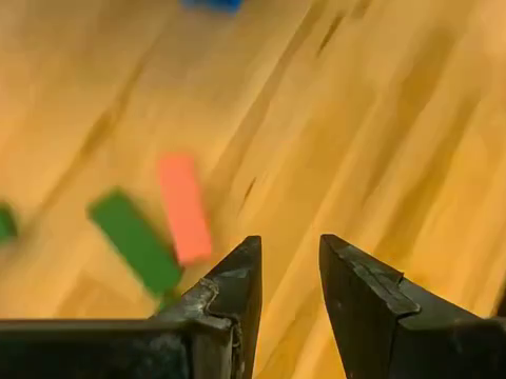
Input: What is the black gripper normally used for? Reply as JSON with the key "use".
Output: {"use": "grasping and holding objects"}
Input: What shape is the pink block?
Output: A long, narrow rectangle
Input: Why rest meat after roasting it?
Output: Resting lets the juices settle so that fewer run out when the meat is cut.
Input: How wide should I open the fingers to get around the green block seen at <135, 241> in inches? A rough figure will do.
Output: 1 inch
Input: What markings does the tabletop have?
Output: It has light and darker brown wood-grain streaks running diagonally.
